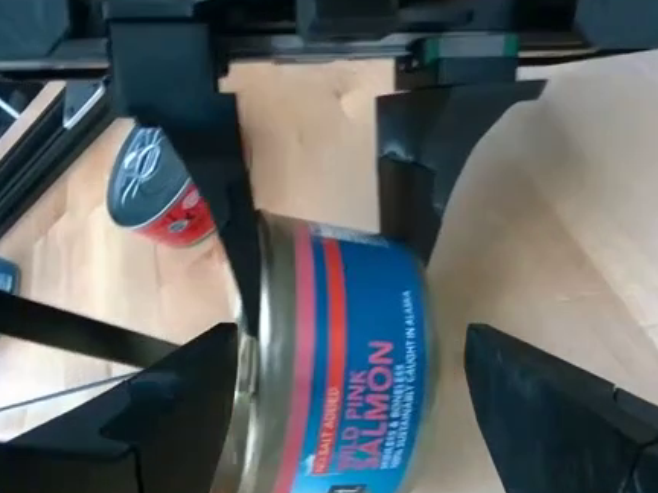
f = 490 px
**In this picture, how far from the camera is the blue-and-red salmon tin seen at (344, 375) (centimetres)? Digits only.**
11.0

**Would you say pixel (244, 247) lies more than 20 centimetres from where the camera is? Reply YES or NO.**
NO.

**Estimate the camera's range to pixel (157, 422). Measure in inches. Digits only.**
2.3

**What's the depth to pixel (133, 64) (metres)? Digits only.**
0.099

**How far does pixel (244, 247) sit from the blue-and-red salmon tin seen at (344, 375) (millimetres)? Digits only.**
39

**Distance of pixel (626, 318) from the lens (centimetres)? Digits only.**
14.0

